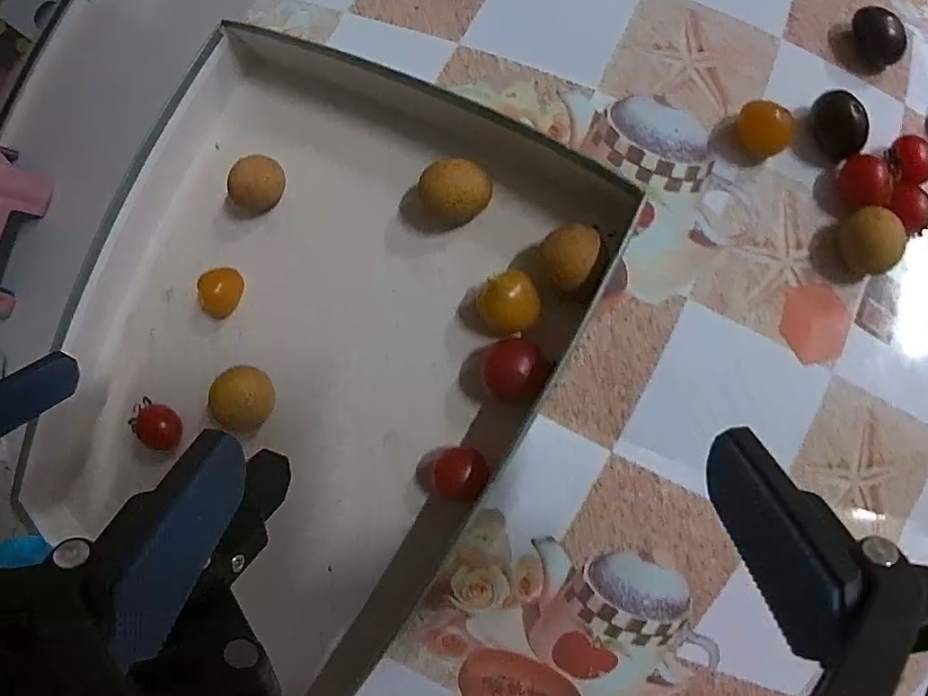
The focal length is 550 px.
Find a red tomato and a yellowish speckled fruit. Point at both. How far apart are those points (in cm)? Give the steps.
Red tomato: at (515, 367), depth ≈ 18.2 cm
Yellowish speckled fruit: at (455, 189), depth ≈ 19.6 cm
Offset in the image plane ≈ 6.5 cm
Depth offset = 19.6 - 18.2 = 1.4 cm
Straight-line distance = √(offset in the image plane² + depth offset²) = √(6.5² + 1.4²) = 6.6 cm
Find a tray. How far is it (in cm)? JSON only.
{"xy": [350, 314], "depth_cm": 21.8}
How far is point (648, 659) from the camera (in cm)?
17.2
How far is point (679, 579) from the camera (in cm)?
17.6
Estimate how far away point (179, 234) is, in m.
0.246
